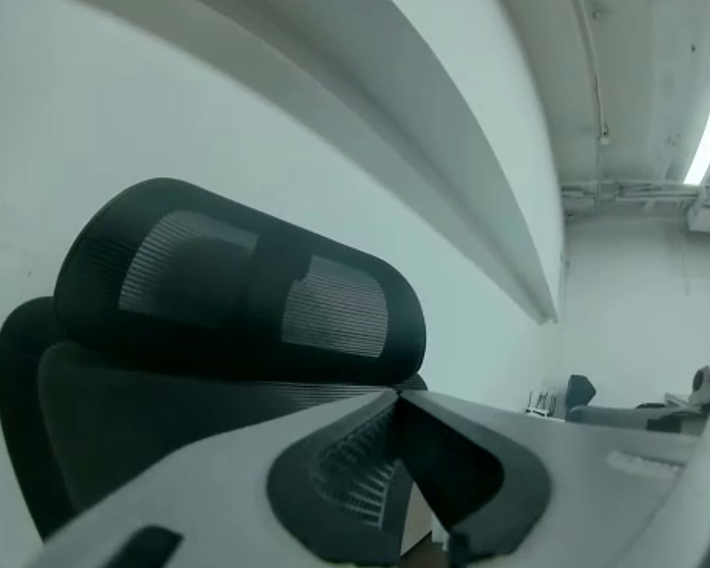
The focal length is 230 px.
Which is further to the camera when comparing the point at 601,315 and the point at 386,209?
the point at 601,315

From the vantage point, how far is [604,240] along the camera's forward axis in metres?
2.282

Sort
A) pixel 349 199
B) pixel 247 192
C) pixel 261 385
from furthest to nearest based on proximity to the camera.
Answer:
pixel 349 199, pixel 247 192, pixel 261 385

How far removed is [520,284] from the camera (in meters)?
1.329

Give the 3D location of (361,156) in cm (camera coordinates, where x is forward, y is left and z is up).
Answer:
(43.4, -0.9, 25.6)

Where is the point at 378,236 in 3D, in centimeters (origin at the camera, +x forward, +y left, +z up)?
(47.6, -4.9, 9.8)

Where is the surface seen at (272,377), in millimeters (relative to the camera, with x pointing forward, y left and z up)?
(273, 103, -114)

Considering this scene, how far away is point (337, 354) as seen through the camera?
0.303 meters

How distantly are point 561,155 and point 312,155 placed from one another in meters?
3.040

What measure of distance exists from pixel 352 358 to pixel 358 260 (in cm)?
14.0

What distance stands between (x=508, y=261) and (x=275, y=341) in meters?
1.225

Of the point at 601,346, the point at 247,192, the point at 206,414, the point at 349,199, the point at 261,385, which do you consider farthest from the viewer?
the point at 601,346

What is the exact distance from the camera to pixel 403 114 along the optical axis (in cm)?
45.1

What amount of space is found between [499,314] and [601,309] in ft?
9.697

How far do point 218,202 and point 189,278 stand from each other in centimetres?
8.7

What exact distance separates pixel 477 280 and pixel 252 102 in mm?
867

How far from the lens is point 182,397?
20.6 cm

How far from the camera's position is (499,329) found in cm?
102.5

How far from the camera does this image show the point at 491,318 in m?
0.945

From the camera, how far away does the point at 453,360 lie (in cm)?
71.6

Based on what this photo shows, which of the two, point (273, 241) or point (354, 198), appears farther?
point (354, 198)

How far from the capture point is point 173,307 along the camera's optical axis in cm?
20.9
